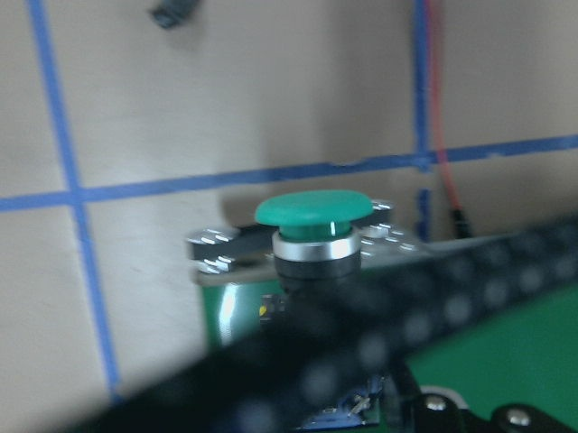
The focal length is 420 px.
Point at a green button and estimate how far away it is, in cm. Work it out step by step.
Pixel: (312, 216)
Opposite edges: (256, 215), (367, 215)
Apparent span = 367 - 256 = 111 px
Physical span ≈ 5.2 cm
Distance = focal length × physical span / apparent span = 420 × 5.2 / 111 = 19.7 cm
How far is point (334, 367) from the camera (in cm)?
11.7
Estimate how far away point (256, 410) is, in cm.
11.4
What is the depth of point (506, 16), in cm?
27.6
